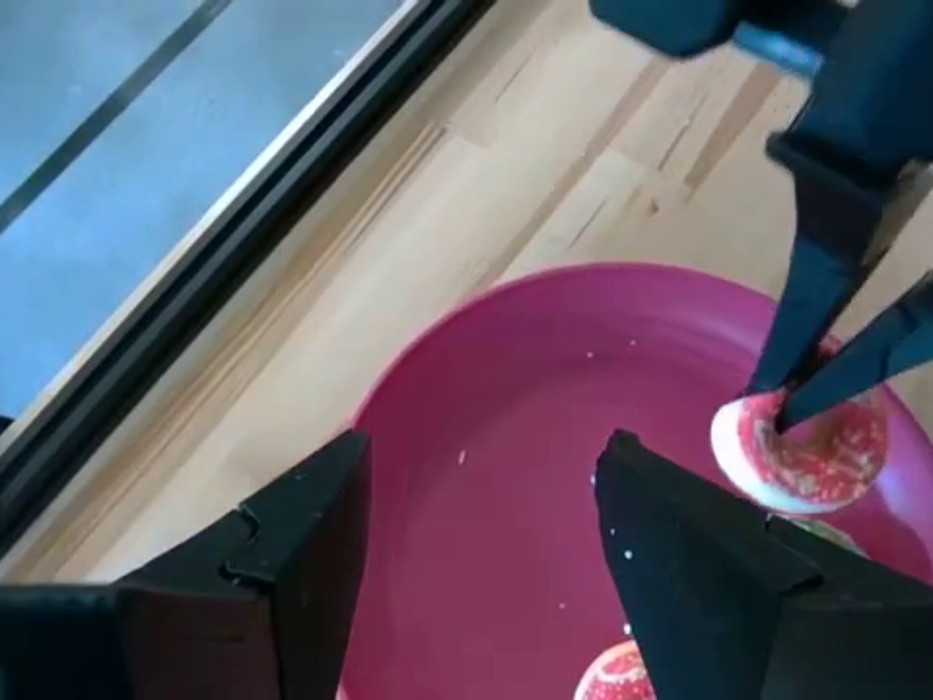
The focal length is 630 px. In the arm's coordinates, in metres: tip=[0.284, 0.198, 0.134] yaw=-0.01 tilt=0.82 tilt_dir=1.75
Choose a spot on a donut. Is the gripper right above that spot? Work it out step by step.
Donut: at (805, 469)
Where the gripper would land: (536, 565)
Gap right in the picture ≈ 0.077 m
Gap up in the picture ≈ 0.016 m
Picture right, in the arm's axes = (cos(yaw), sin(yaw)) = (cos(-0.01), sin(-0.01)) = (1.000, -0.010)
Picture up, in the arm's axes = (-sin(yaw), cos(yaw)) = (0.010, 1.000)
Move = gap right × picture right + gap up × picture up = 0.077 × (1.000, -0.010) + 0.016 × (0.010, 1.000) = (0.077, 0.015) m
Goal = tip + move = (0.284, 0.198) + (0.077, 0.015) = (0.361, 0.213) m
Length of the move = √(0.077² + 0.015²) = 0.078 m
Lined up (within 0.02 m)? 0.078 ≥ 0.02, so no
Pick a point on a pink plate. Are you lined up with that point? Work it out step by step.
Pink plate: at (597, 349)
Where the gripper would land: (536, 565)
Gap right in the picture ≈ 0.029 m
Gap up in the picture ≈ 0.078 m
Picture right, in the arm's axes = (cos(yaw), sin(yaw)) = (cos(-0.01), sin(-0.01)) = (1.000, -0.010)
Picture up, in the arm's axes = (-sin(yaw), cos(yaw)) = (0.010, 1.000)
Move = gap right × picture right + gap up × picture up = 0.029 × (1.000, -0.010) + 0.078 × (0.010, 1.000) = (0.030, 0.078) m
Goal = tip + move = (0.284, 0.198) + (0.030, 0.078) = (0.314, 0.276) m
Length of the move = √(0.030² + 0.078²) = 0.084 m
Lined up (within 0.02 m)? 0.084 ≥ 0.02, so no
